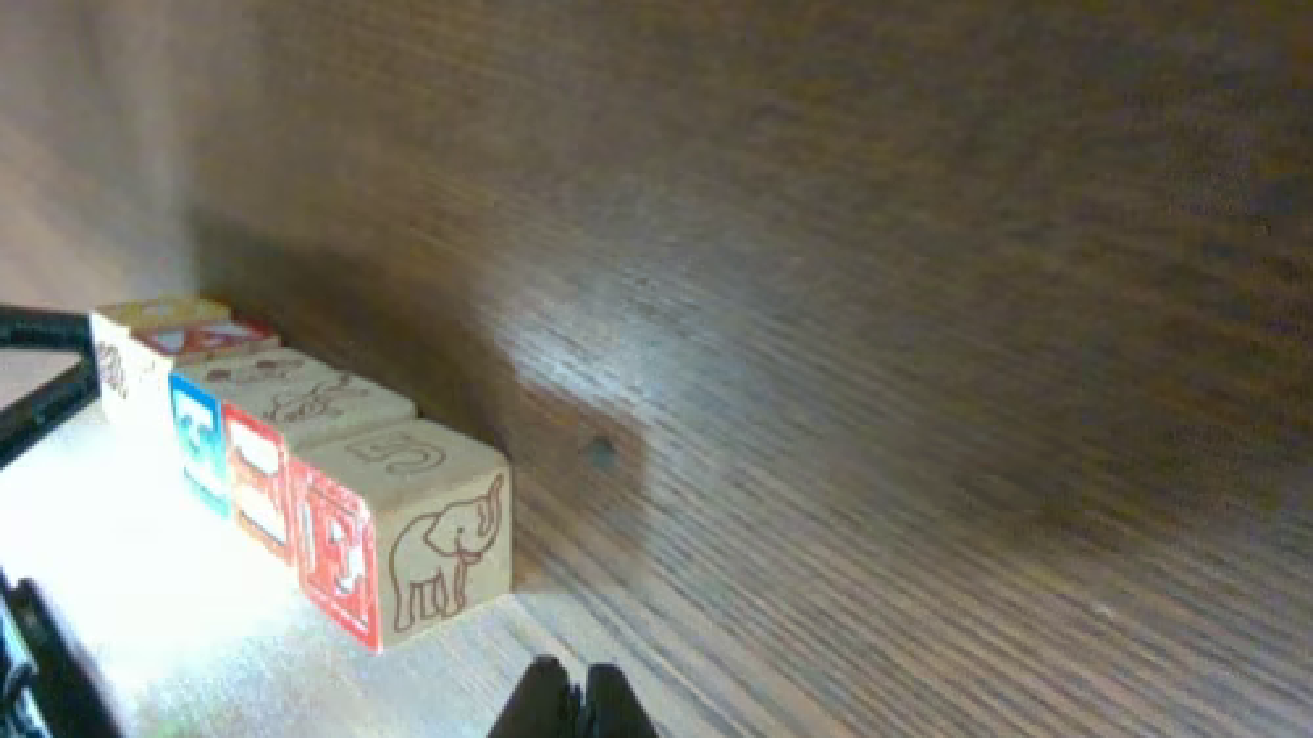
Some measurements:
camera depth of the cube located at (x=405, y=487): 0.149 meters.
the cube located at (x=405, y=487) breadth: 0.043 meters.
